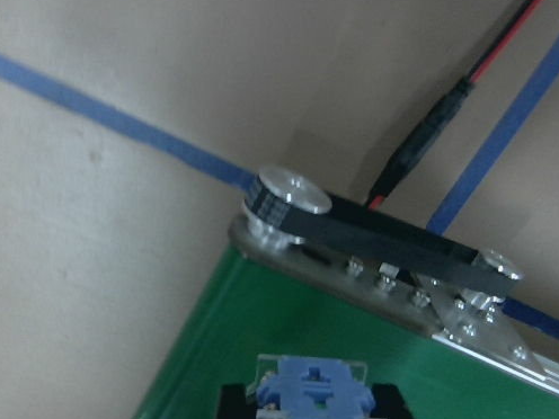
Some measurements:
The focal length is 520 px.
Operator: Between pixel (237, 7) and pixel (388, 318), how far is it, in millimetres? Answer in JSON.
Robot: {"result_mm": 135}
Operator: Between pixel (360, 337) and pixel (384, 411), how far is it, in millimetres? Answer in JSON.
Robot: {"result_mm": 53}
Operator: Between pixel (245, 6) and pixel (218, 103), how far is it, in millimetres? Answer in JSON.
Robot: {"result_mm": 40}
